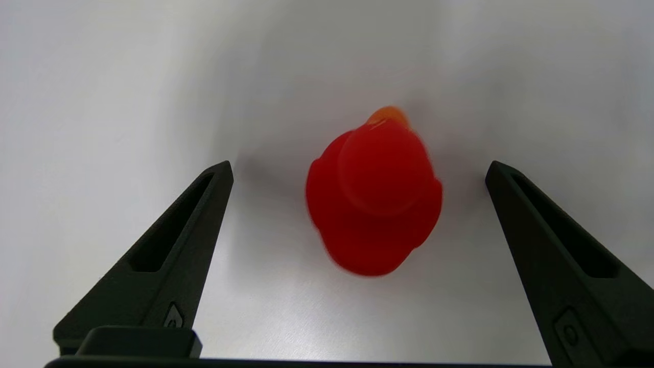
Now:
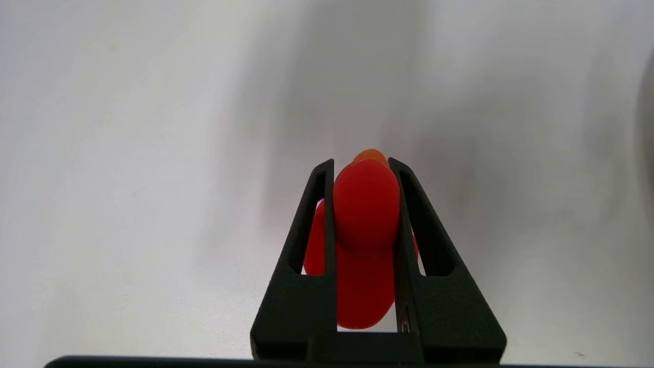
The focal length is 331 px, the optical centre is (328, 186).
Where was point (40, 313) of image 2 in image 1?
[14, 276]
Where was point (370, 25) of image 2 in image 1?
out of view
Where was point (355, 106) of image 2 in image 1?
[406, 23]
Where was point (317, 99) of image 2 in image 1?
[357, 14]
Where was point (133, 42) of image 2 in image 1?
out of view
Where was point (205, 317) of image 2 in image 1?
[220, 283]
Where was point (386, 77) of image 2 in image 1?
out of view
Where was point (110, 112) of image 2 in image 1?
[92, 27]
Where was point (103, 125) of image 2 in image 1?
[83, 44]
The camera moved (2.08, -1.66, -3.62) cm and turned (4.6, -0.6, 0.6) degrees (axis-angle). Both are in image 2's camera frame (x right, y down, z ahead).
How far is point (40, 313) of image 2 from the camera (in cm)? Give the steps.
Same point in image 1: (14, 276)
Lens distortion: small
Corrected for the turn = (14, 276) rotated by (-4.6, 0.6, -0.6) degrees = (14, 308)
Shift in x = 14 − 40 = -26 px
Pixels from centre = 14 − 328 = -314 px
Depth = (focal length × move right − pixels from centre × move ahead) ÷ shift = (331 × 2.08 − (-314) × (-3.62)) ÷ (-26) = (688.48 − 1136.68) ÷ (-26) = -448.2 ÷ (-26) = 17.2 cm
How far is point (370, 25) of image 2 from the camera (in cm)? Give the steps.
Same point in image 1: out of view, so can't triangulate
Depth ≈ 20.0 cm
